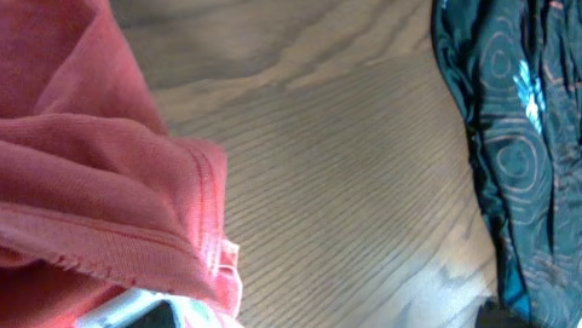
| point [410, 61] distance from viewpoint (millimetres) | 323 |
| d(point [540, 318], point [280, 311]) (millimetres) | 335 |
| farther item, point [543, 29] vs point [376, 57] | point [543, 29] |
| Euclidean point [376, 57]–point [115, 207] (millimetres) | 245 |
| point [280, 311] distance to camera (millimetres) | 224 |
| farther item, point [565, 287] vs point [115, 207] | point [565, 287] |
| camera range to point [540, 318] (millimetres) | 394 |
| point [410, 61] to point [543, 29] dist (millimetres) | 219 |
